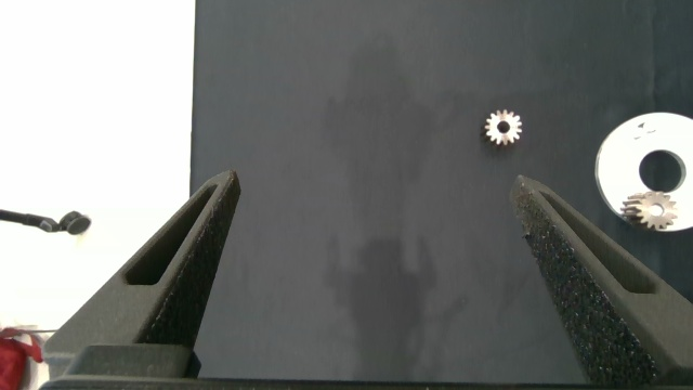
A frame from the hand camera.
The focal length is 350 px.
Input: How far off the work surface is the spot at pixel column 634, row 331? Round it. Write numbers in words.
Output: Fourteen inches
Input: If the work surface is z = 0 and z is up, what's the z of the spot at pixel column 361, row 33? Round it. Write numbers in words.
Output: Zero inches
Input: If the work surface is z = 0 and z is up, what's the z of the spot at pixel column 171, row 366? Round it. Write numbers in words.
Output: Fifteen inches
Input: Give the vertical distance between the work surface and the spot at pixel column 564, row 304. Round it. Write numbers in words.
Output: Thirteen inches
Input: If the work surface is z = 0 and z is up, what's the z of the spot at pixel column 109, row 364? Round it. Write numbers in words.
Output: Fifteen inches
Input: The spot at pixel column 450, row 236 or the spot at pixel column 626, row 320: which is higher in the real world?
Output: The spot at pixel column 626, row 320
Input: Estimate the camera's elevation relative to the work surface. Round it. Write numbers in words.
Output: Seventeen inches
